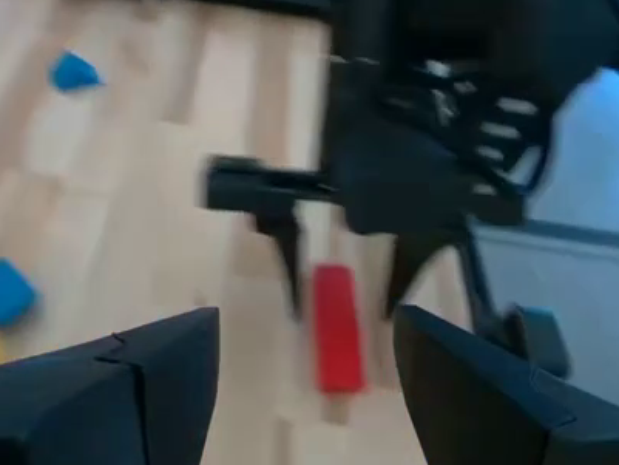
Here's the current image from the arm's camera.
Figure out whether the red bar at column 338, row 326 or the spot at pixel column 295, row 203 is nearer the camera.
That's the spot at pixel column 295, row 203.
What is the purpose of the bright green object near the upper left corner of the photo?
The small object near the upper left corner is blue rather than green, and its purpose is not evident.
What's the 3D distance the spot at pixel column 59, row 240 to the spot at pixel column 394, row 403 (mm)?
About 258 millimeters apart.
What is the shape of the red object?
The red object is an elongated rectangular block.
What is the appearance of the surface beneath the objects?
The surface has the appearance of light-coloured wood with a pattern of paler and darker planks.
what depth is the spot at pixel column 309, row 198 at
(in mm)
The spot at pixel column 309, row 198 sits about 278 millimeters away.
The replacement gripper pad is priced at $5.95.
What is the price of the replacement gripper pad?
The replacement gripper pad is priced at $5.95.
